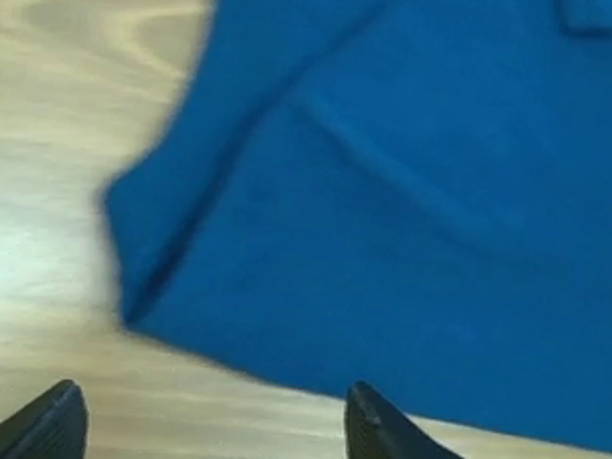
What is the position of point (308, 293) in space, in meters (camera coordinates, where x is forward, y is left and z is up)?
(0.254, -0.001, -0.021)

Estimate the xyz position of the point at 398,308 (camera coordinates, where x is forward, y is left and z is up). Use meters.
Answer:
(0.262, -0.031, -0.027)

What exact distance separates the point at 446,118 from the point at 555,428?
115 millimetres

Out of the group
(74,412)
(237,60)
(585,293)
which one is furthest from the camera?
(585,293)

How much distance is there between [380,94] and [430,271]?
2.44 inches

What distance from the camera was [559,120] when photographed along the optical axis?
0.291 meters

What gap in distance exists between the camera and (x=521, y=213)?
0.921 ft

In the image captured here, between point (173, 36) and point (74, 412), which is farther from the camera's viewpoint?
point (173, 36)

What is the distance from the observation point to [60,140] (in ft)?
0.786

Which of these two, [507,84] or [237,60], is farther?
[507,84]

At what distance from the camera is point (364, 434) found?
0.402 ft

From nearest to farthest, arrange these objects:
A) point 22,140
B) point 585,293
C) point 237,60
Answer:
point 22,140 → point 237,60 → point 585,293

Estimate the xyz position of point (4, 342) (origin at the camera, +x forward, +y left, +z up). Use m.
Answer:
(0.227, 0.091, -0.034)

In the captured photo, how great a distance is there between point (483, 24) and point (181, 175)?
0.121 metres

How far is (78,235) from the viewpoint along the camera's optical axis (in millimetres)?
238

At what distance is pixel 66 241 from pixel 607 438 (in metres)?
0.202

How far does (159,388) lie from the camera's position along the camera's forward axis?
24.0cm

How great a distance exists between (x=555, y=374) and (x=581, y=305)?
27 millimetres

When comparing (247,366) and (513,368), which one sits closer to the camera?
(247,366)

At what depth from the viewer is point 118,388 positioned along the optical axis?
236 millimetres

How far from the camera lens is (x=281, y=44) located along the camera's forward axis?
263mm

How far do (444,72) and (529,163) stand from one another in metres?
0.045

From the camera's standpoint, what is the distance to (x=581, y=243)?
28.7 centimetres
